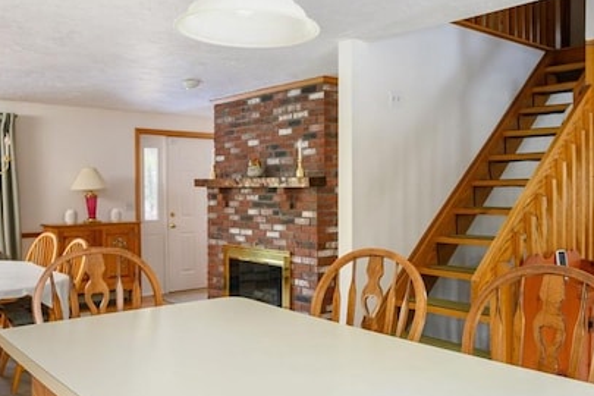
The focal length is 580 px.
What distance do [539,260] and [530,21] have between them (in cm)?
295

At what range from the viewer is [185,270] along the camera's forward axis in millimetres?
7409

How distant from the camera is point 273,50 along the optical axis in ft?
12.6

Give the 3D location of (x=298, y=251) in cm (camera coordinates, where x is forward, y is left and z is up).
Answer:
(475, -1, -44)

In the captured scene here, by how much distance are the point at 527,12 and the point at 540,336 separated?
4.34 m

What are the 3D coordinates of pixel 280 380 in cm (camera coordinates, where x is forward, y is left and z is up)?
(133, 4, -42)

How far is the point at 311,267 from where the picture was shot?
462 cm

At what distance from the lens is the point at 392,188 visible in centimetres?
411

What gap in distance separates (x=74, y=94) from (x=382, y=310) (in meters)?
4.65

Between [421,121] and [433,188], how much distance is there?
0.54 meters

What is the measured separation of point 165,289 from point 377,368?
6.10 metres

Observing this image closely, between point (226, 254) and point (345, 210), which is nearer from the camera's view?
point (345, 210)

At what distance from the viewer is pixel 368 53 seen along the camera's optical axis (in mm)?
3830

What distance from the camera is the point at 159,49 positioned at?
382 cm

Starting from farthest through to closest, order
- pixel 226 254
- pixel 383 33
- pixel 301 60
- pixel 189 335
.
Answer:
pixel 226 254 > pixel 301 60 > pixel 383 33 > pixel 189 335

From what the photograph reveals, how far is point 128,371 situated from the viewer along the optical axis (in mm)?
1389

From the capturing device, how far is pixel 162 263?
23.6 feet

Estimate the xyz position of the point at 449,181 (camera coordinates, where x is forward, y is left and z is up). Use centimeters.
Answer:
(468, -123, 14)

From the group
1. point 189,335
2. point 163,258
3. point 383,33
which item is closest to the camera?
point 189,335

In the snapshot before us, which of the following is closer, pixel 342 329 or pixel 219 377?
pixel 219 377

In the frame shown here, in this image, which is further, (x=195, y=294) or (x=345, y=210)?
(x=195, y=294)

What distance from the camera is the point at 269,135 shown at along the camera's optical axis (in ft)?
17.1

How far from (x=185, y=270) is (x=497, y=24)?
4.69 meters
